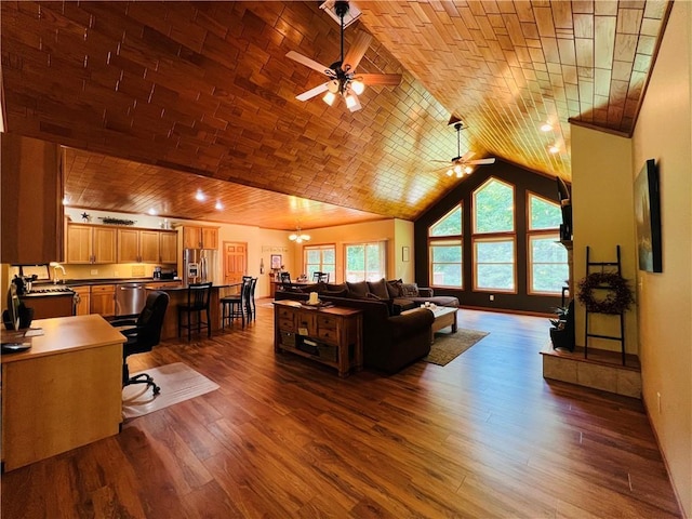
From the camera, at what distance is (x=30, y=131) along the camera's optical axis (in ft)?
10.5

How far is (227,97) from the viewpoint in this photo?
3.57 metres

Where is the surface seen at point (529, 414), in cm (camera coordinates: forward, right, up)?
(254, 162, -137)

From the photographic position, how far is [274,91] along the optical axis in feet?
12.1

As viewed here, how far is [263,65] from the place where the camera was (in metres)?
3.34

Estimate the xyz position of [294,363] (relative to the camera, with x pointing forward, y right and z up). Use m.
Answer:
(3.83, -0.68, -1.39)

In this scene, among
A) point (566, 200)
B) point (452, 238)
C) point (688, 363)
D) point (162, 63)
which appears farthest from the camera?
point (452, 238)

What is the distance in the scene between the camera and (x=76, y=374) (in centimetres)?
218

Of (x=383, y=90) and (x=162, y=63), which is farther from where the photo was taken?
(x=383, y=90)

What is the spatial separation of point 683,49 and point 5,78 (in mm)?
5003

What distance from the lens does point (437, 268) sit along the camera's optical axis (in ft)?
29.8

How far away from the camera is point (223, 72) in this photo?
3.27 m

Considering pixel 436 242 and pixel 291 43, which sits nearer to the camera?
pixel 291 43

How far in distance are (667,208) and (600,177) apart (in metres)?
1.92

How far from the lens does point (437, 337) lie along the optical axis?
501 cm

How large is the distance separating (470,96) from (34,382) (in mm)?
5485

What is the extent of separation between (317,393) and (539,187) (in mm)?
7243

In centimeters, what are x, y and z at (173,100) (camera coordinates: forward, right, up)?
(336, -202, 186)

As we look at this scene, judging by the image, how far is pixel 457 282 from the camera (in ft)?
28.1

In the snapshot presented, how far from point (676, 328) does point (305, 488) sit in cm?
234

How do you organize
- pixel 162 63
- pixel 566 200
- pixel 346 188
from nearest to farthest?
pixel 162 63 → pixel 566 200 → pixel 346 188

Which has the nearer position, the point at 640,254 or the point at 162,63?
the point at 640,254

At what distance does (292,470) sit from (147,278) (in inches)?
297
